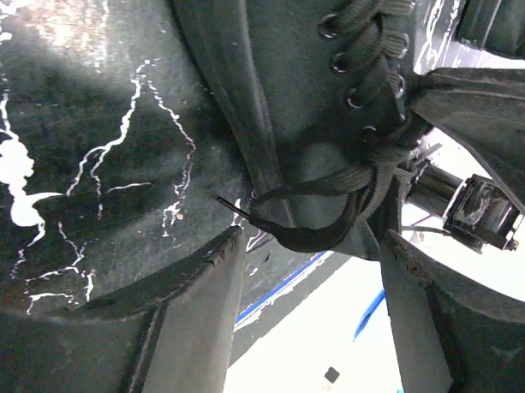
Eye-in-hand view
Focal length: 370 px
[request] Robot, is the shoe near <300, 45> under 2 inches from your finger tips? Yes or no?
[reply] no
